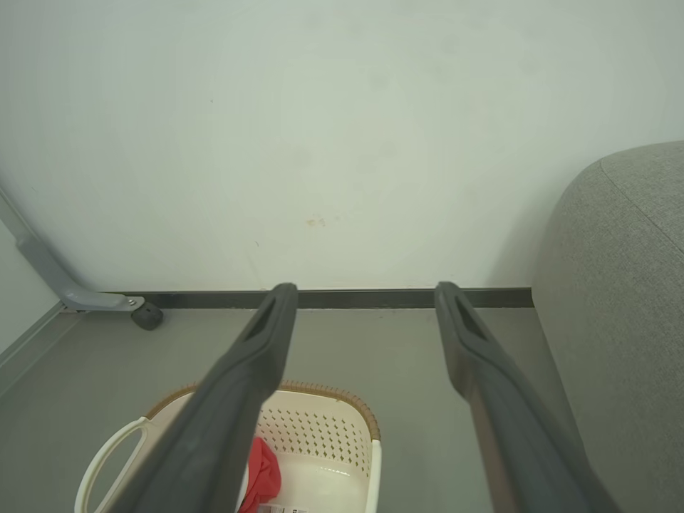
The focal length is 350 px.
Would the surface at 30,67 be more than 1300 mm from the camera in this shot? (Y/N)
N

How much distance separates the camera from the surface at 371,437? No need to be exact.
About 350 mm

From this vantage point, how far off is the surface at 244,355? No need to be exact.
About 85 mm

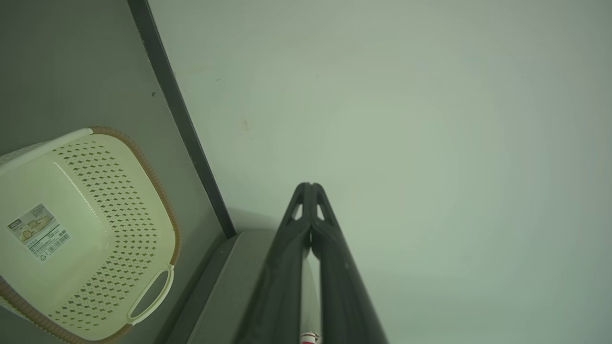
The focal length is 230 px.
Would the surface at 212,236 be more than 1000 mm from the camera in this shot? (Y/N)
N

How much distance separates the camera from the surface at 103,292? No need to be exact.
About 424 mm

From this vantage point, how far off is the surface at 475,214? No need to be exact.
About 671 mm

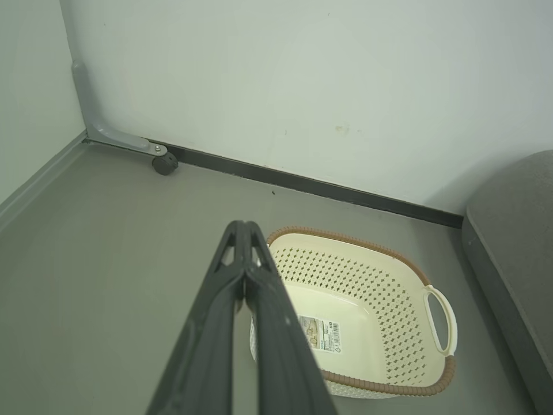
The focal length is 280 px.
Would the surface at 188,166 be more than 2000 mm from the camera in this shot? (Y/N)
N

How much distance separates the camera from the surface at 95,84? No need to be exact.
About 653 mm

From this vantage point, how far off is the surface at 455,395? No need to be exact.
About 511 mm

